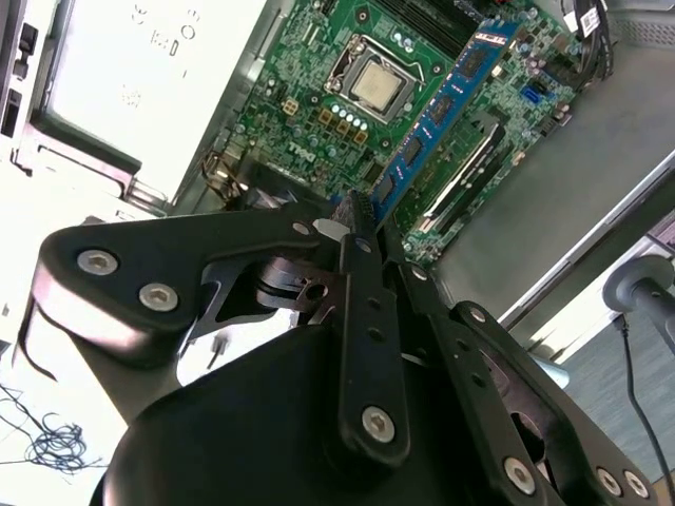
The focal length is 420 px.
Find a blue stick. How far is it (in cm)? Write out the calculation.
Location: (454, 91)
Edge pixels: (374, 206), (504, 21)
Size in pixels = √((504 − 374)² + (206 − 21)²) = 226 px
Actual size ≈ 7.8 cm
Distance = focal length × actual size / size in pixels = 420 × 7.8 / 226 = 14.5 cm
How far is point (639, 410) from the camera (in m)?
0.408
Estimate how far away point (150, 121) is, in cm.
22.4
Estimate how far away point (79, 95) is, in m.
0.215
